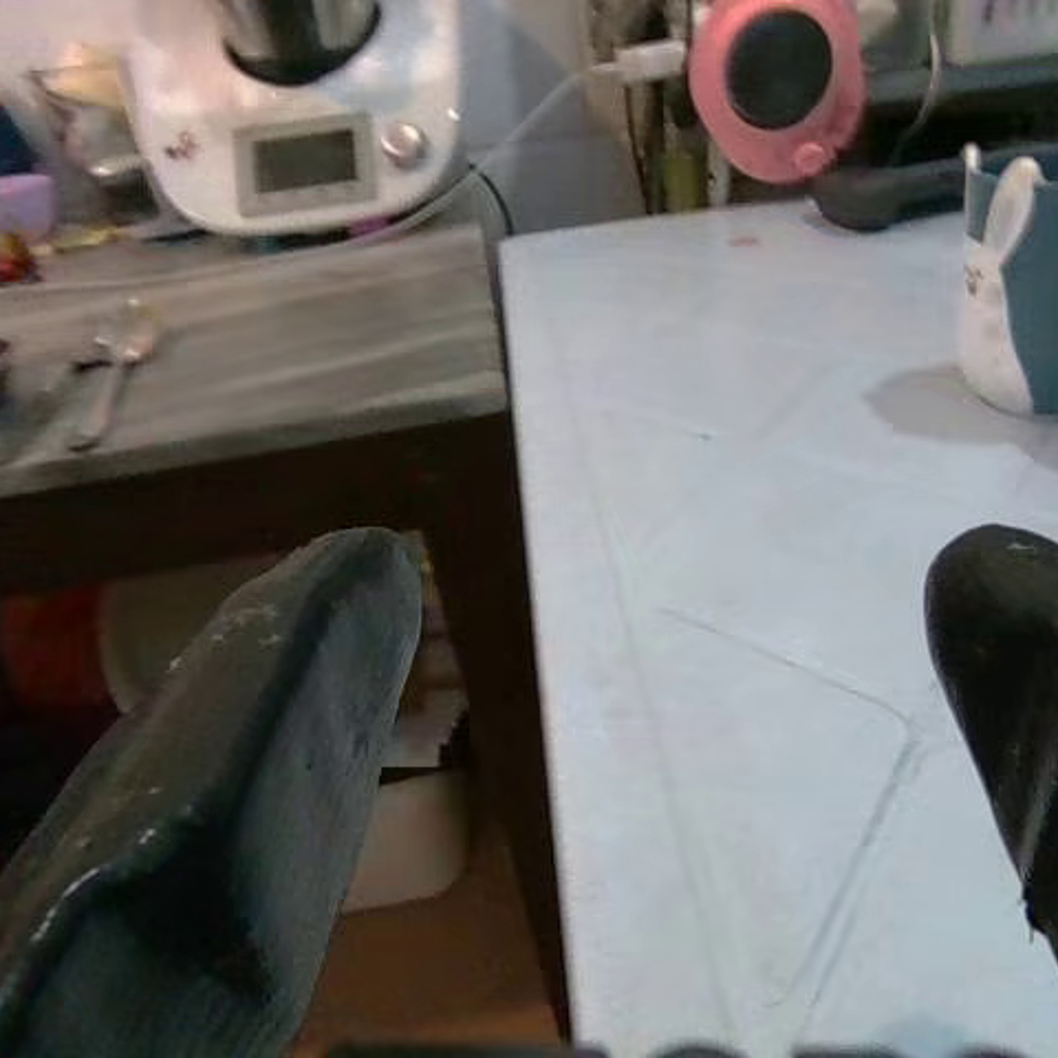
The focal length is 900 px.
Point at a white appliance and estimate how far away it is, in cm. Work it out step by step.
Position in the image: (250, 155)
Endpoints: (133, 117), (459, 117)
Apparent span = 459 - 133 = 326 px
Actual span ≈ 28.7 cm
Depth = focal length · actual span / apparent span = 900 · 28.7 / 326 = 79.2 cm
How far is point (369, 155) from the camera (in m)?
0.766
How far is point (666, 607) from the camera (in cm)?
28.2
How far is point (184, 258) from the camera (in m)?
0.792
